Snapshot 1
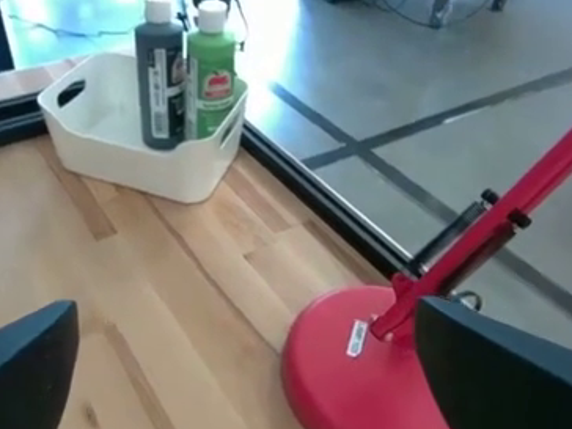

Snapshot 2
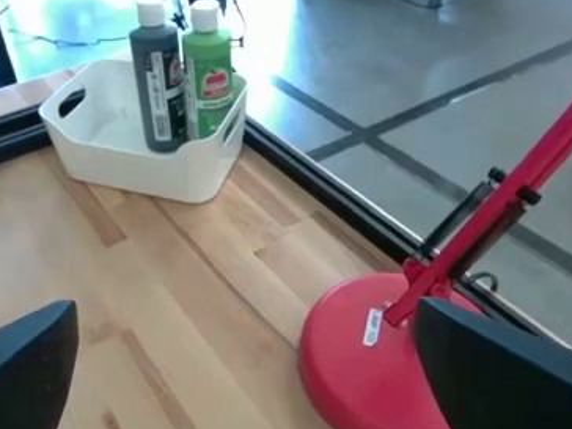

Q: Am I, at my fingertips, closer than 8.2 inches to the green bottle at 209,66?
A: No
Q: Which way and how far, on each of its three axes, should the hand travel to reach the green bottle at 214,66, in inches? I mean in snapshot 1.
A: Left: 0.3 inches; up: 1.4 inches; forward: 16.8 inches
